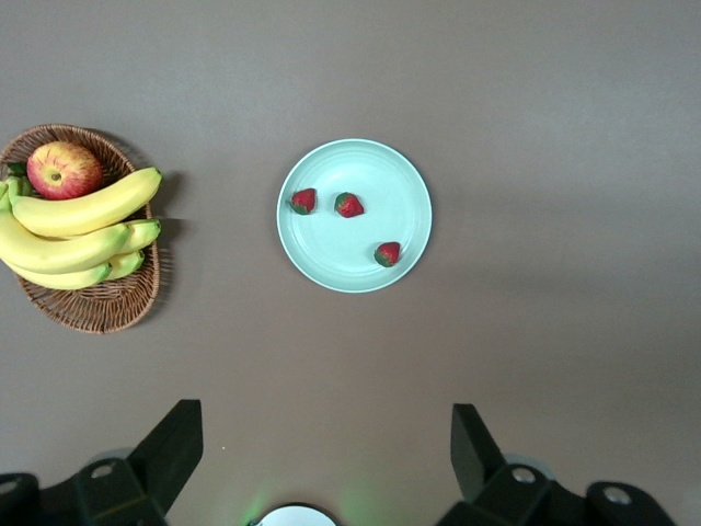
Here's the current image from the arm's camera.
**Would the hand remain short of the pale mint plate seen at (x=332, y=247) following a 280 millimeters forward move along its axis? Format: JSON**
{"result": true}

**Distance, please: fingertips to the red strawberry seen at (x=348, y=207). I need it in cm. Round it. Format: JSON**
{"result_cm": 39}

